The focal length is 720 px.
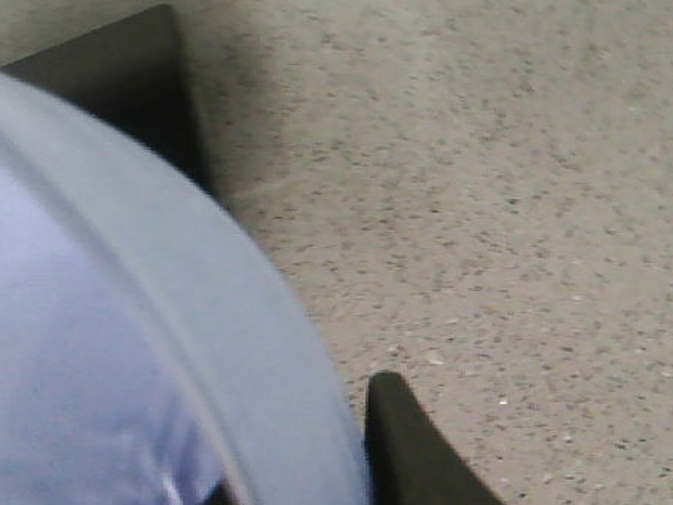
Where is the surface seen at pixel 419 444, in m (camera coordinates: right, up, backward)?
(0.010, -0.024, -0.091)

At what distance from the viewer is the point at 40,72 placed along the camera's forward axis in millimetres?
386

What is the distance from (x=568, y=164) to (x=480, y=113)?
0.045 metres

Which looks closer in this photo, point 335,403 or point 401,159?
point 335,403

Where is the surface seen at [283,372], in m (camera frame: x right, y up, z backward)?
(-0.007, -0.015, -0.092)

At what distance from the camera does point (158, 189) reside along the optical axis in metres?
0.094

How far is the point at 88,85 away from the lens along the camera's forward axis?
0.378 m

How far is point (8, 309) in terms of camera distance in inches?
6.48

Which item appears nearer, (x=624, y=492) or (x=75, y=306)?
(x=75, y=306)

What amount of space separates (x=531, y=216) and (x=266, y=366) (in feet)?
0.797

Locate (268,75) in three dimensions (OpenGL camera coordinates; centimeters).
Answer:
(-3.4, 8.8, -35.7)

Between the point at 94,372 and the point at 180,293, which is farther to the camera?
the point at 94,372

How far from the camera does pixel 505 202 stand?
1.036 ft

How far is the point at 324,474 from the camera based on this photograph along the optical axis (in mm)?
87

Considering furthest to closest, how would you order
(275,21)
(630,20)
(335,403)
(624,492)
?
(275,21) > (630,20) > (624,492) > (335,403)

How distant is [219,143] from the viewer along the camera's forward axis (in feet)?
1.178

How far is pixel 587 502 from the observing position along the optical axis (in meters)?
0.291

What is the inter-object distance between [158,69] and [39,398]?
0.786 feet

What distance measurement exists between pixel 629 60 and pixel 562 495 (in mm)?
183

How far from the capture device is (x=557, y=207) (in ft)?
1.015

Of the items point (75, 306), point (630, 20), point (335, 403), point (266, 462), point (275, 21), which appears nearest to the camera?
point (266, 462)

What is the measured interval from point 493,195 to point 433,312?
58mm
